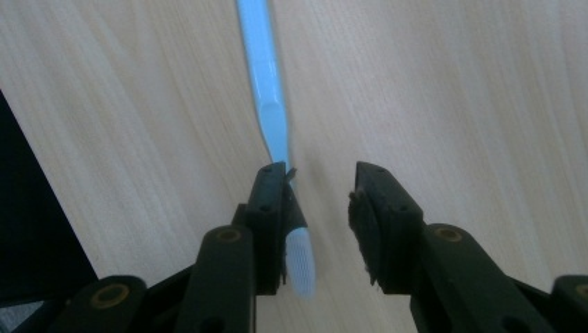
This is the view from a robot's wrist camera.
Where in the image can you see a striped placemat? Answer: no striped placemat visible
